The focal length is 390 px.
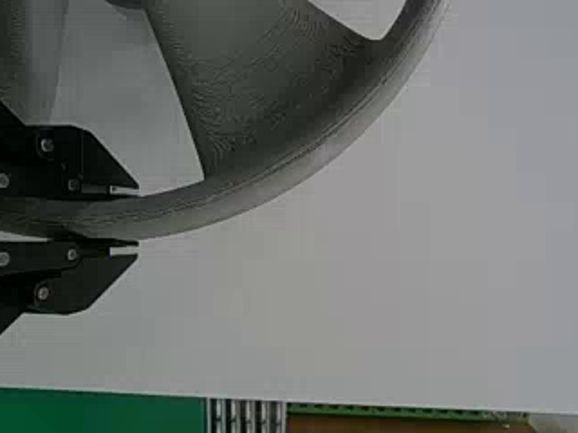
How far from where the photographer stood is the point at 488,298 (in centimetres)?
28.2

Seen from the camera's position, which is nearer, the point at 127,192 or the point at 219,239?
the point at 127,192

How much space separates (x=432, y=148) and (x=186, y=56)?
7.30 inches

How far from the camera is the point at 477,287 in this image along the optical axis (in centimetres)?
28.2

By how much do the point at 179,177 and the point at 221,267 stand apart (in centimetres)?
7.2

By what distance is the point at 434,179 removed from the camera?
27.4cm

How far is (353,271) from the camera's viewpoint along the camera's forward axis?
0.285 meters

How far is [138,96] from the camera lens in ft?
0.911

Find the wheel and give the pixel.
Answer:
[271, 184]

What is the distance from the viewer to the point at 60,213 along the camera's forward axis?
11.2 cm

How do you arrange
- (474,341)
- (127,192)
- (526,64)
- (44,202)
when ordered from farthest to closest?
(474,341) → (526,64) → (127,192) → (44,202)

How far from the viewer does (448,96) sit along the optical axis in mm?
267

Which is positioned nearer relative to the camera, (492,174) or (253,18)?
(253,18)

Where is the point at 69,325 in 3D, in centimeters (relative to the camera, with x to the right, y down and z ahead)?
(-17.0, 8.5, 30.1)

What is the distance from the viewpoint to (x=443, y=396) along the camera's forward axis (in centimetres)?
29.2

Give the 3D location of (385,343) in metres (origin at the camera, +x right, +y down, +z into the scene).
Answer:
(0.073, 0.096, 0.290)

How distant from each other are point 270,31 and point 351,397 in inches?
10.29

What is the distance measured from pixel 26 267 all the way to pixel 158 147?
0.195 meters
